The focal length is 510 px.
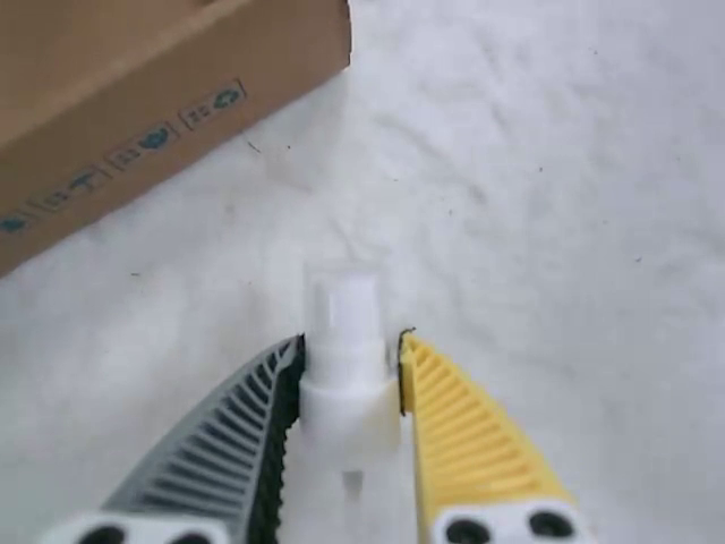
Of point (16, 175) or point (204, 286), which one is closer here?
point (16, 175)

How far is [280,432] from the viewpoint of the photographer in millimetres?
106

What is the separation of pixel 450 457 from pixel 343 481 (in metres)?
0.080

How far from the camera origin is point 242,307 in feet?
0.559

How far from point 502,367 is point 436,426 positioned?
0.072m

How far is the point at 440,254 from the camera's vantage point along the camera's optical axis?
6.78 inches

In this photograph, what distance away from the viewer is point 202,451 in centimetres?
9.1

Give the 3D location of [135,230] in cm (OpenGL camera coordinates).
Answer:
(-7.9, 1.5, -17.8)

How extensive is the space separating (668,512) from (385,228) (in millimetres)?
124

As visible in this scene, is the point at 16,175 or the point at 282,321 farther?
the point at 282,321

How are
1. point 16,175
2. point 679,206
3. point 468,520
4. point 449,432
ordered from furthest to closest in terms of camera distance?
point 679,206
point 16,175
point 449,432
point 468,520

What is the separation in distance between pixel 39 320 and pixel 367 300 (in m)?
0.119

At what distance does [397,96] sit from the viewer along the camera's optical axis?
0.593ft

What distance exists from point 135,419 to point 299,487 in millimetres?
57

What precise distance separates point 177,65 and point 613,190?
0.456ft

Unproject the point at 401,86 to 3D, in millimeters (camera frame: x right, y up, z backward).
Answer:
(13, 66, -181)

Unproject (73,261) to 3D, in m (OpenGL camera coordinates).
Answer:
(-0.100, 0.005, -0.177)

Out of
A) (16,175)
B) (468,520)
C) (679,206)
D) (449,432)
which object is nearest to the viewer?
(468,520)

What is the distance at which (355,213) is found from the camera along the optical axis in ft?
0.578

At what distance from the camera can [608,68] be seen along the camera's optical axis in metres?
0.174

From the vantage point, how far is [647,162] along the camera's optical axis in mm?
170

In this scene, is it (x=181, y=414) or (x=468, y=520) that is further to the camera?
(x=181, y=414)

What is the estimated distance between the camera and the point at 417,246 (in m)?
0.173
